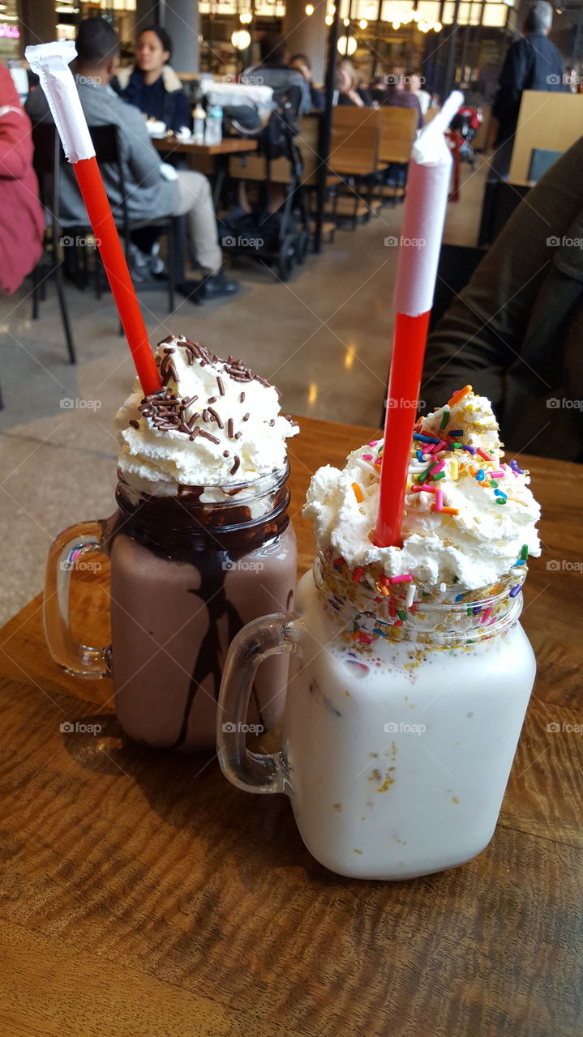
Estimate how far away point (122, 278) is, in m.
0.554
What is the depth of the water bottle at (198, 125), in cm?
468.4
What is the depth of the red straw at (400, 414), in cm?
41.6
